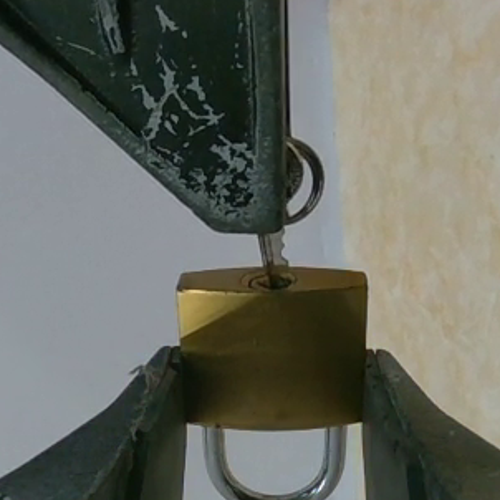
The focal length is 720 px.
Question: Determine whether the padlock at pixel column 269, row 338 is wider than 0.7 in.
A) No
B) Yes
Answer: B

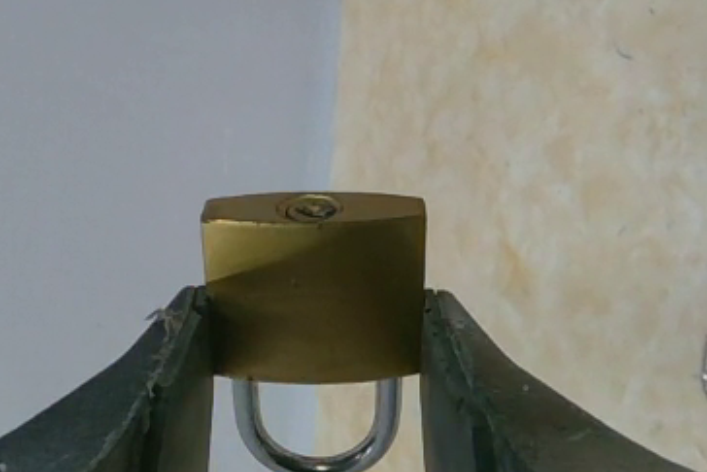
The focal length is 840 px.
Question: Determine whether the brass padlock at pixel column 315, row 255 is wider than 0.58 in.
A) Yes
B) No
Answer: A

